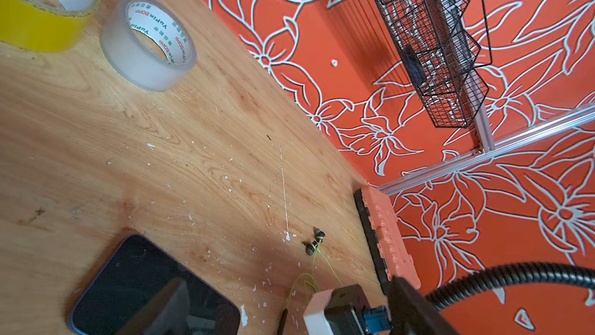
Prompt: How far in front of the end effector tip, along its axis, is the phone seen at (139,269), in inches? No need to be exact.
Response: Approximately 3 inches.

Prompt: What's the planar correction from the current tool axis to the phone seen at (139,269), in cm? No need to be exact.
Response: It's 12 centimeters to the left and 9 centimeters down.

